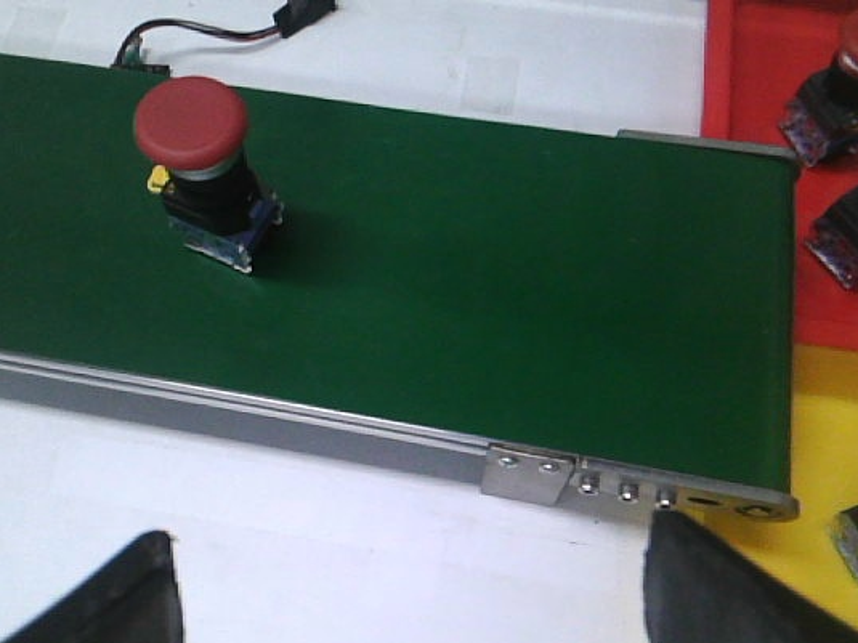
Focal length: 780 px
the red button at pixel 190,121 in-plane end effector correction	75mm left, then 55mm up
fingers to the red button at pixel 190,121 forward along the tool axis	188mm
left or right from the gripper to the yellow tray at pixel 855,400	right
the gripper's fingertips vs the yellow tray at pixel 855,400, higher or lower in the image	lower
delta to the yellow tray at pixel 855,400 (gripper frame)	205mm right, then 70mm down, then 233mm forward
